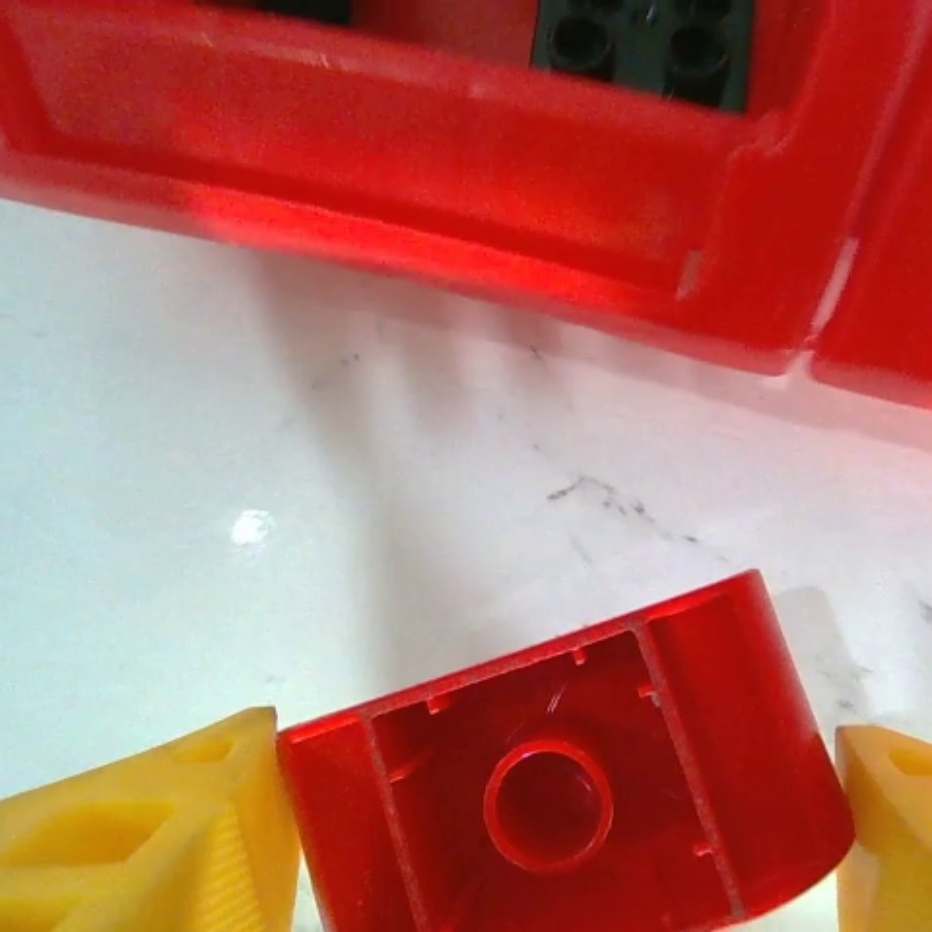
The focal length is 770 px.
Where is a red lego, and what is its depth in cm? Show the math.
Pixel: (698, 701)
Edge pixels: (318, 893), (814, 723)
Span in the image = √((814 − 318)² + (893 − 723)²) = 524 px
Actual span ≈ 5.6 cm
Distance = focal length × actual span / span in the image = 770 × 5.6 / 524 = 8.2 cm
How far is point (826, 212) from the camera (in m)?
0.079
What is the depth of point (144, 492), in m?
0.126
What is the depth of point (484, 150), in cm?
8.6
